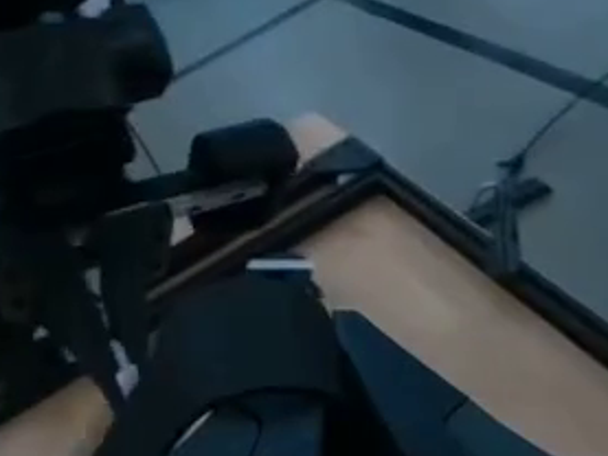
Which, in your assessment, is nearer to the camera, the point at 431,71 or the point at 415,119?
the point at 415,119

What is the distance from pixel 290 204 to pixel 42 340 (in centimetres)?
26.7

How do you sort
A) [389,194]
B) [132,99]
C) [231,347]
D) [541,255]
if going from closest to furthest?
[231,347]
[132,99]
[389,194]
[541,255]

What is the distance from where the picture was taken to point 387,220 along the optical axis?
66.8 centimetres

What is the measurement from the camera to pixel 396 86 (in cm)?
225.2

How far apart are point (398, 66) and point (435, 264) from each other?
1825mm

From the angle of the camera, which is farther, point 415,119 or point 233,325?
point 415,119

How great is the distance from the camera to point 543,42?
2.17m

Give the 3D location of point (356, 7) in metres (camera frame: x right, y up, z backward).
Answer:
(0.197, 0.850, -2.761)

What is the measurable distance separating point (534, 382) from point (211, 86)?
7.559 feet

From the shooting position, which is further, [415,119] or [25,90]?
[415,119]

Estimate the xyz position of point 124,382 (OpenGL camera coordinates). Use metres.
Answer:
(-0.065, -0.056, -0.253)

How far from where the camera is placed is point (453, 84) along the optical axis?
2165mm

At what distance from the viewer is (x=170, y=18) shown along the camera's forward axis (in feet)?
10.90

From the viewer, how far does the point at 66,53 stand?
233mm

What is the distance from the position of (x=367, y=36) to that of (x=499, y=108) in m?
0.74

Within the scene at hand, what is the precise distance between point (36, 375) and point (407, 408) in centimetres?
60.5

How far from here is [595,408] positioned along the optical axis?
1.562 feet

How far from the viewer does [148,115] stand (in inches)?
104.85

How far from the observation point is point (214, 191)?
0.30 m

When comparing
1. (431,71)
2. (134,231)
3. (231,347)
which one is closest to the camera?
(231,347)

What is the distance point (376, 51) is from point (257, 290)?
245.3 centimetres

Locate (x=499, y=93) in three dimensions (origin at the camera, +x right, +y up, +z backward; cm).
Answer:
(54.5, 38.0, -204.9)
